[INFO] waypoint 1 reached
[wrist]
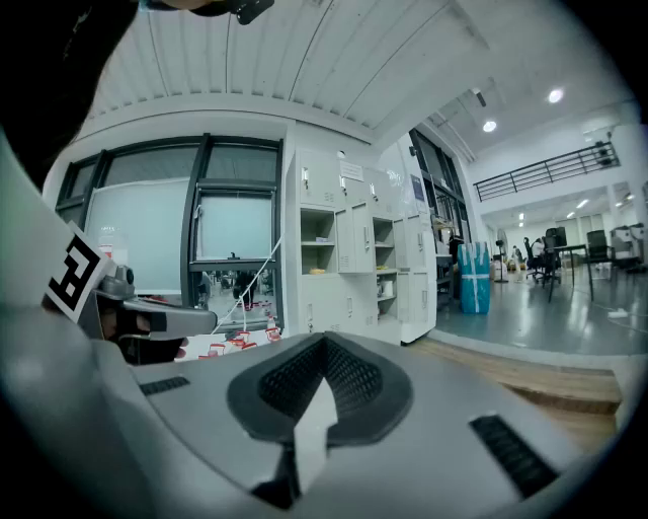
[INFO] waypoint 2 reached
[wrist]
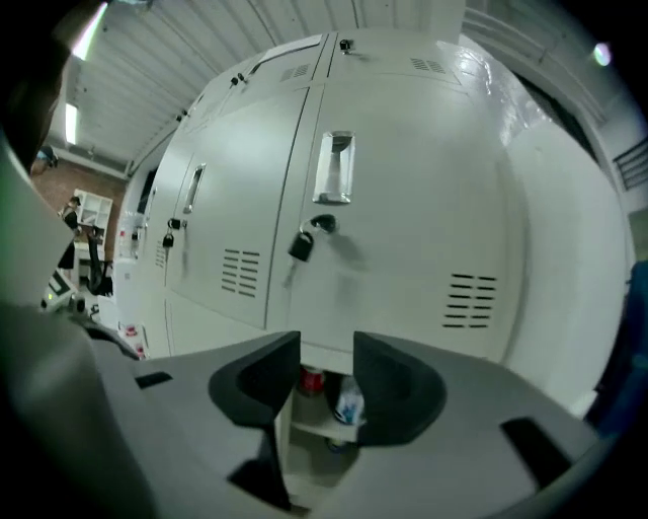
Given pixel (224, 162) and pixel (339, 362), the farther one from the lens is pixel (224, 162).
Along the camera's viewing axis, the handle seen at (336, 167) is 16 cm out.
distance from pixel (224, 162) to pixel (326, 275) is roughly 26 cm
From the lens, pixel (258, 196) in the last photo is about 18 cm away.
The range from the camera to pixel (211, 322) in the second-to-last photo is 15 cm.
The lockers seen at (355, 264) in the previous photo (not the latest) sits 87 cm from the camera.
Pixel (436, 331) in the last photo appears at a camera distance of 12 cm.
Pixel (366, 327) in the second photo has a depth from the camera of 14 cm.
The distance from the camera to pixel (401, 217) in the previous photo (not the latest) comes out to 113 cm.
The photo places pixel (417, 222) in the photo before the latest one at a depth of 103 cm.
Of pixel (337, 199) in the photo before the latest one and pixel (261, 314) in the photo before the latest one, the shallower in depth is pixel (337, 199) in the photo before the latest one.
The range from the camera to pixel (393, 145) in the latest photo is 14 cm.
